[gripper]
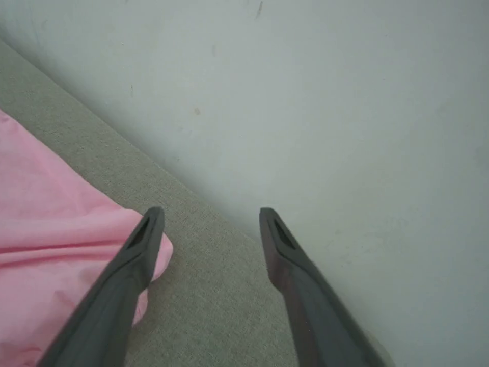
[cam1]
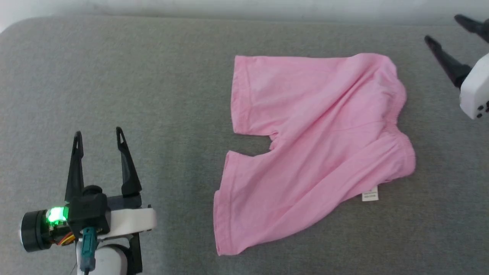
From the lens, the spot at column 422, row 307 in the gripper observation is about 0.380 m away.
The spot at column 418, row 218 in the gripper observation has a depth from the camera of 0.308 m.
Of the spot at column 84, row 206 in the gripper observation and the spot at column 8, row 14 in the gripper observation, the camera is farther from the spot at column 8, row 14 in the gripper observation.
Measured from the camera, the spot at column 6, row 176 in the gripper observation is 0.226 m away.
